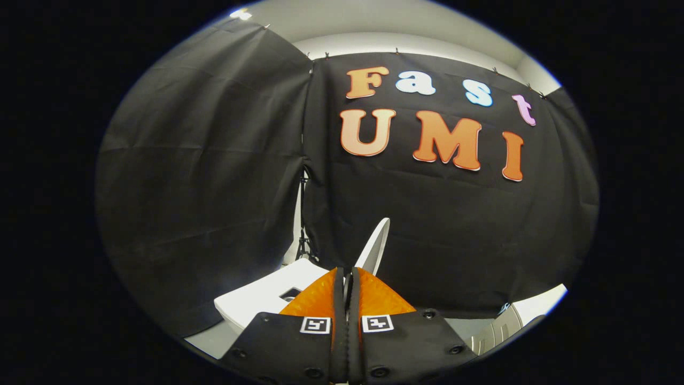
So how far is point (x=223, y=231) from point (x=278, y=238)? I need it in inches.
around 17in
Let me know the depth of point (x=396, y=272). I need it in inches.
around 41in
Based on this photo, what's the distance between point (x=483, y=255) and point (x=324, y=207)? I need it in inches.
around 46in
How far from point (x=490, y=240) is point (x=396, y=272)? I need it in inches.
around 26in
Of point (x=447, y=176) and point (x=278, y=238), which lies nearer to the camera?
point (x=447, y=176)
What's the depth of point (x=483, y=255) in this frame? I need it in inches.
around 31in
